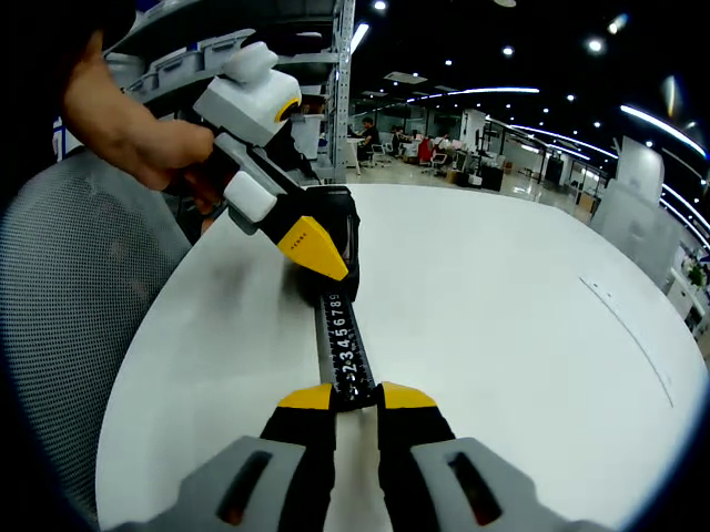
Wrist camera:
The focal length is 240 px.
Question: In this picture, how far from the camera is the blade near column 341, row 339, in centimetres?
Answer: 14.9 centimetres.

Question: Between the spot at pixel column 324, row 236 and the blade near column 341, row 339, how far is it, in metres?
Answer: 0.068 metres.

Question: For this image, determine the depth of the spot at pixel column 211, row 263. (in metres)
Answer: 0.243 metres.

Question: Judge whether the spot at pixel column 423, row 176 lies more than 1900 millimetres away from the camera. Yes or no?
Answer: Yes.

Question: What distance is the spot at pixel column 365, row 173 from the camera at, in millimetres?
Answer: 3949 millimetres.

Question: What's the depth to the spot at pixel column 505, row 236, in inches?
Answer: 13.7 inches.

